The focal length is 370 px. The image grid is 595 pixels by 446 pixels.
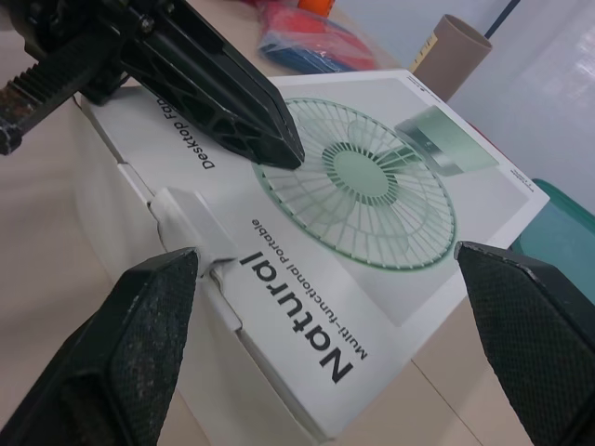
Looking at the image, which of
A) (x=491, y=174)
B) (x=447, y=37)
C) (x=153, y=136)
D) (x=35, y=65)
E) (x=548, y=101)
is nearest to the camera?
(x=35, y=65)

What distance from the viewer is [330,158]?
18.2cm

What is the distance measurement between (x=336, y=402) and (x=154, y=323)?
2.43 inches

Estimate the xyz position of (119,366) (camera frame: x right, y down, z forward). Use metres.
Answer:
(-0.029, 0.023, 0.059)

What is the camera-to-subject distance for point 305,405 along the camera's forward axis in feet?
0.335

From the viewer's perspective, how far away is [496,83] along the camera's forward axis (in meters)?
0.637

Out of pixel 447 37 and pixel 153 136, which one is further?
pixel 447 37

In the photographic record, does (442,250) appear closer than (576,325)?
No

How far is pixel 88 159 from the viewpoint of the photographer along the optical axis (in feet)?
0.503

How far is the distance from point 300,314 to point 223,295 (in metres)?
0.026

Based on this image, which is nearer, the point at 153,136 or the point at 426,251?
the point at 153,136

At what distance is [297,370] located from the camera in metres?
0.108

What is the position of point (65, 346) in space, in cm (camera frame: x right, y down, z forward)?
(-3.8, 2.0, 6.1)

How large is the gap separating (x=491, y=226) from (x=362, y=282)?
0.109 metres

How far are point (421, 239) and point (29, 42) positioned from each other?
0.555ft

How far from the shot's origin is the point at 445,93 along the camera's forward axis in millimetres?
479

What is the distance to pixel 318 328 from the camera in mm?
121

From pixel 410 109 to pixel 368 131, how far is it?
63 millimetres

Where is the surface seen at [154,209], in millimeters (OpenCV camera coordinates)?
(-48, -5, 126)

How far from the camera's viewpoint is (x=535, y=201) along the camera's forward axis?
0.251 metres

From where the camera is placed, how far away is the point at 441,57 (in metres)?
0.458

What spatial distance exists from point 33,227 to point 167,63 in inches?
4.91

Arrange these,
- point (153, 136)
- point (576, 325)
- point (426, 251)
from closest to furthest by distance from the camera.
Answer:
1. point (576, 325)
2. point (153, 136)
3. point (426, 251)
